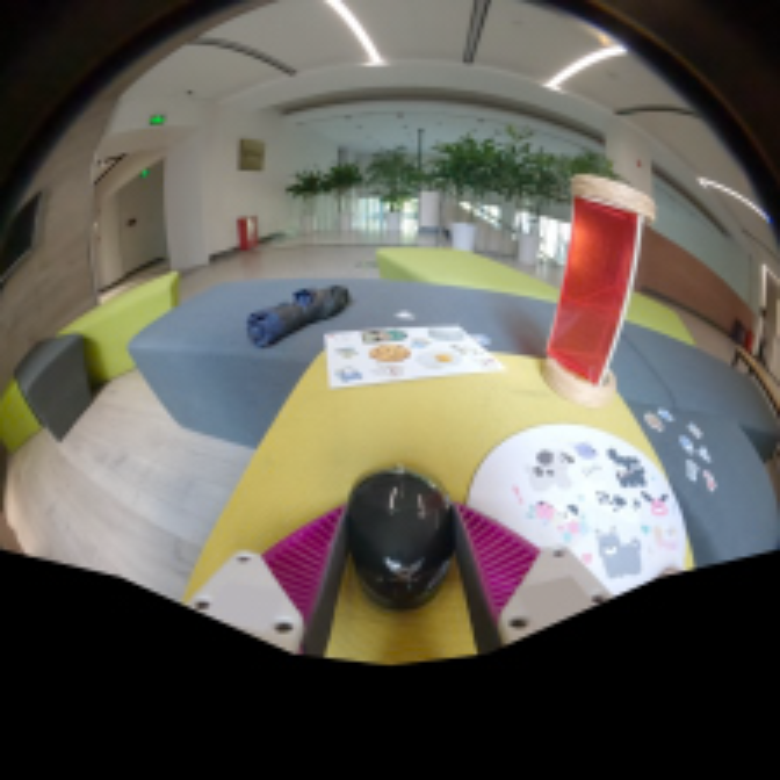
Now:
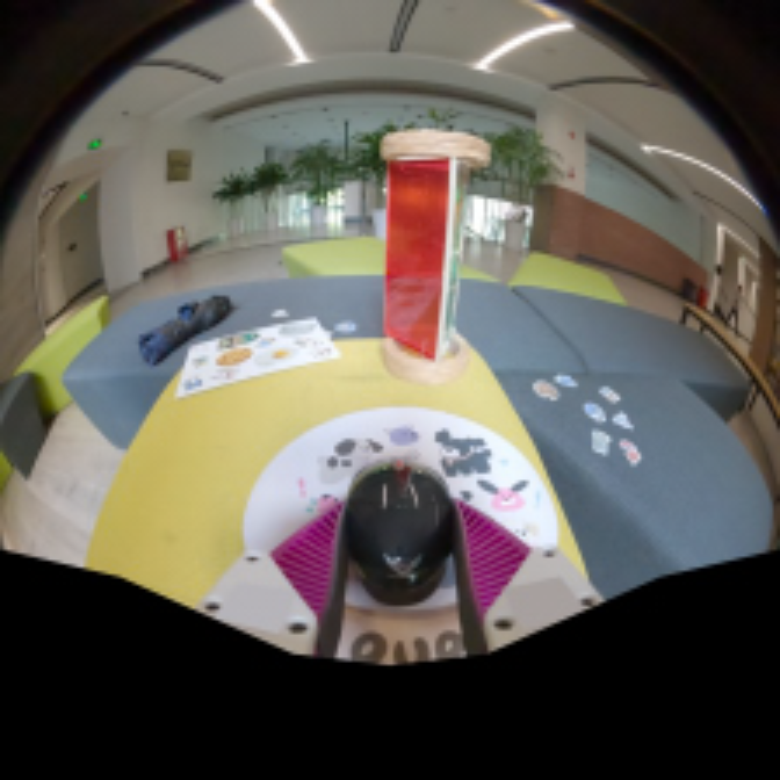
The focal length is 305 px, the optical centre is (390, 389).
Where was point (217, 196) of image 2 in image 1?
[290, 191]
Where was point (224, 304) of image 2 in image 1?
[343, 296]
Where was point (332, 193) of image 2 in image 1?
[407, 200]
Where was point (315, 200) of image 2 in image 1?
[389, 205]
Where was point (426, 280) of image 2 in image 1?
[600, 314]
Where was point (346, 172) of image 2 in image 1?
[423, 180]
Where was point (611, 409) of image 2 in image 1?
[696, 443]
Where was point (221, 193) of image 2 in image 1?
[294, 188]
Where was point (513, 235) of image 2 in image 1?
hidden
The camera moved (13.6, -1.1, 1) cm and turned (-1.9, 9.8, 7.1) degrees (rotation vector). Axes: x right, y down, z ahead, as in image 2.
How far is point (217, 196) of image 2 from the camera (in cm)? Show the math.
Same point in image 1: (290, 191)
Lens distortion: too large to triangulate
Depth by eye: about 452.6 cm
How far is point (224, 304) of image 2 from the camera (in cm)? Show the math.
Same point in image 1: (343, 296)
Lens distortion: too large to triangulate
Depth by eye: about 57.5 cm
